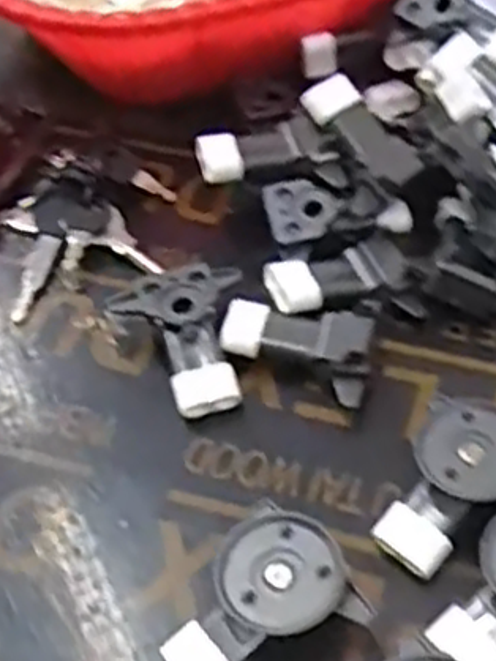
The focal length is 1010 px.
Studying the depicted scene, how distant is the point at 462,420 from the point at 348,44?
24.7 centimetres

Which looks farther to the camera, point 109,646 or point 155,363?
point 155,363

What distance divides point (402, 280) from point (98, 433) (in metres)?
0.148

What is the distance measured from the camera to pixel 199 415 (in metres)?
0.428

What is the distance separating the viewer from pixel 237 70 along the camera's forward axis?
540 mm

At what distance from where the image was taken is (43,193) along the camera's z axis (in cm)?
50.3

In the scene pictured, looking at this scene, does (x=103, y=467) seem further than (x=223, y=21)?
No

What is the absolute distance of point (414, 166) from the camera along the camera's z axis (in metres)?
0.469

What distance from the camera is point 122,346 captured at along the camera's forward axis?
0.459m

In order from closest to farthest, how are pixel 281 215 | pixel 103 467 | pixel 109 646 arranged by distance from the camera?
pixel 109 646 < pixel 103 467 < pixel 281 215

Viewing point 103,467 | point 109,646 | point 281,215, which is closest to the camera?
point 109,646

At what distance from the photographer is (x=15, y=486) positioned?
0.417 metres

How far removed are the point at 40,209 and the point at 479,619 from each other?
0.285 metres

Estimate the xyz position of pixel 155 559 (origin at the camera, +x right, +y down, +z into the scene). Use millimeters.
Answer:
(-35, 86, 393)

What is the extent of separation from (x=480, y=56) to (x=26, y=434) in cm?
27.9

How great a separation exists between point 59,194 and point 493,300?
0.214 meters

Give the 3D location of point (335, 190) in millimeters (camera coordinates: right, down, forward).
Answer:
(41, -66, 474)

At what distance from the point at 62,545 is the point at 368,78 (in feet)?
1.009

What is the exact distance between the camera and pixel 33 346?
461 millimetres

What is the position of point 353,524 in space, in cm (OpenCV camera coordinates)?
(4.1, 7.4, 39.3)

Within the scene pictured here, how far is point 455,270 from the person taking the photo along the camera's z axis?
44.5 centimetres

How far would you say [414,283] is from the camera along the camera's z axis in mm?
455
